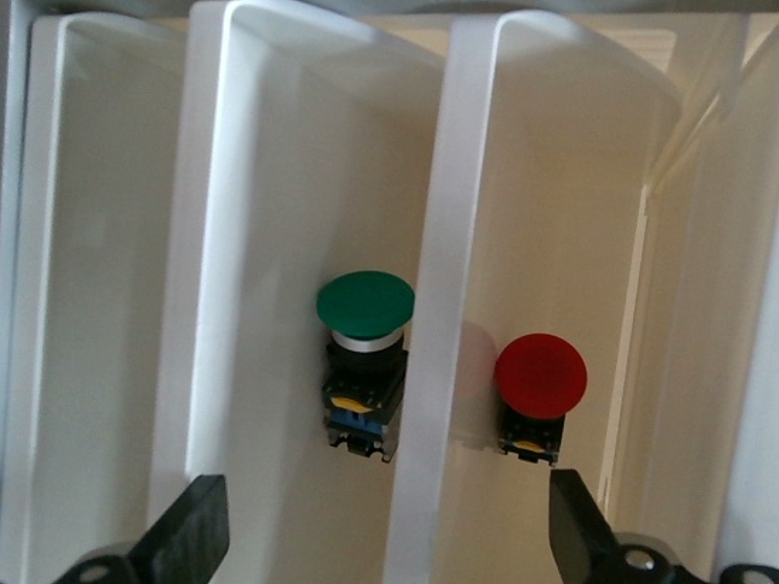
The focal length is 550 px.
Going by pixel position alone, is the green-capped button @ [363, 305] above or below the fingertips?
above
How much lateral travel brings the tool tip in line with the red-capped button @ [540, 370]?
5.8 cm to the right
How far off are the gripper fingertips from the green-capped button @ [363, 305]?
6.9 cm
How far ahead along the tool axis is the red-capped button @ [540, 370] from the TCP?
6.9 cm
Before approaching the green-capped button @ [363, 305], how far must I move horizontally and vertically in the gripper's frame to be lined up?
1.4 cm to the left, 4.7 cm up
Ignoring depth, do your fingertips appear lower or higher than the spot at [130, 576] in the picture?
higher
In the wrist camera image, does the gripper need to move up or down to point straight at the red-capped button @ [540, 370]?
up
